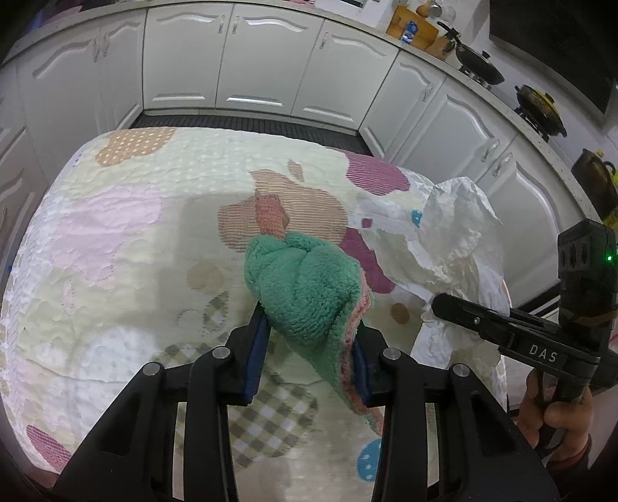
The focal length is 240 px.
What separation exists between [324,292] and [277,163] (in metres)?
0.207

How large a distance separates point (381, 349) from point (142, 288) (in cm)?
16.5

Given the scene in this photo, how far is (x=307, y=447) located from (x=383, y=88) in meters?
1.545

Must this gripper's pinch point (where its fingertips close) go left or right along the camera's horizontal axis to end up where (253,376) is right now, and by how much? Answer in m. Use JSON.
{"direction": "left", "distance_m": 0.019}

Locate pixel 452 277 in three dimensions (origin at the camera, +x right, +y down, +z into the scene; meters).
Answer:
(0.108, 0.018, 0.153)

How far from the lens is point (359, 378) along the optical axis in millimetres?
76

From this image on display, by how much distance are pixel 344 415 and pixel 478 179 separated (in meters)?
0.858

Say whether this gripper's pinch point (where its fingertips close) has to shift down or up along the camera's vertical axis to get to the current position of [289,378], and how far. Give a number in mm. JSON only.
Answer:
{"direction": "down", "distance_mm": 51}

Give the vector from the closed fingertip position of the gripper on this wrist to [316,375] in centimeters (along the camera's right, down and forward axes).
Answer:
(0.7, 5.2, 2.3)

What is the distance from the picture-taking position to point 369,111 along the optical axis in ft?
4.163

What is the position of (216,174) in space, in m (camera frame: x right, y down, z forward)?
(-0.093, -0.083, 0.226)

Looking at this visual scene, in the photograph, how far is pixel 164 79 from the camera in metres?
0.849

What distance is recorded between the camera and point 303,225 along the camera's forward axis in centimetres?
22.4

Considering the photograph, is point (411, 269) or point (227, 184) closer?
point (411, 269)

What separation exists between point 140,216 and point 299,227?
0.497 ft

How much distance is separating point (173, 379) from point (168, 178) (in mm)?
207

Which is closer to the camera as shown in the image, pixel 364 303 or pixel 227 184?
pixel 364 303

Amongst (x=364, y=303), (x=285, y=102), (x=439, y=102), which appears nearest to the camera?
(x=364, y=303)

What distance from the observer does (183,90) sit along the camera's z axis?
95.6 centimetres

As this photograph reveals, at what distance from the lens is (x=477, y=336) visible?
0.146 metres

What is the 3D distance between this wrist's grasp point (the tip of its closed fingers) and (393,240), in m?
0.085

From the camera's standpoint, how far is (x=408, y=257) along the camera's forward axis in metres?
0.158

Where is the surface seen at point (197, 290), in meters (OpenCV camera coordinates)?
(-0.081, 0.027, 0.162)

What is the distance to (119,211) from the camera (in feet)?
0.560

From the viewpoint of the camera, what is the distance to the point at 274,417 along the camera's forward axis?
0.130m

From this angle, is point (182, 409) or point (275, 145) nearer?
point (182, 409)

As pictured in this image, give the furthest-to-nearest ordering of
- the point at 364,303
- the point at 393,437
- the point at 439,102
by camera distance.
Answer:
the point at 439,102 → the point at 364,303 → the point at 393,437
